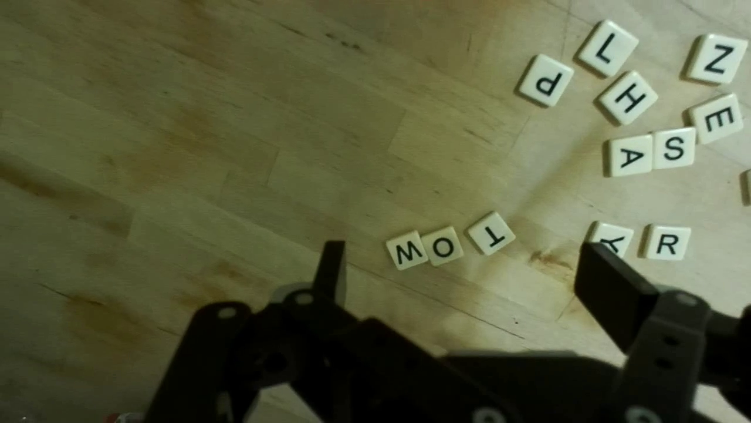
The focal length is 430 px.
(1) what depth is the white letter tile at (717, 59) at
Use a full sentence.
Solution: From the viewpoint of this photo, the white letter tile at (717, 59) is 7.5 inches away.
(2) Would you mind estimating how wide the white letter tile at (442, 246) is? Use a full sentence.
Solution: The estimated width of the white letter tile at (442, 246) is 0.7 inches.
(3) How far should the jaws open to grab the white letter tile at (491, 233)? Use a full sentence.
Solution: The physical width of the white letter tile at (491, 233) comes out to 0.8 inches.
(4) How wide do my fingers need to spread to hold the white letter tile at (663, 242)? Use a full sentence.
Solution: The white letter tile at (663, 242) is approximately 0.8 inches in width.
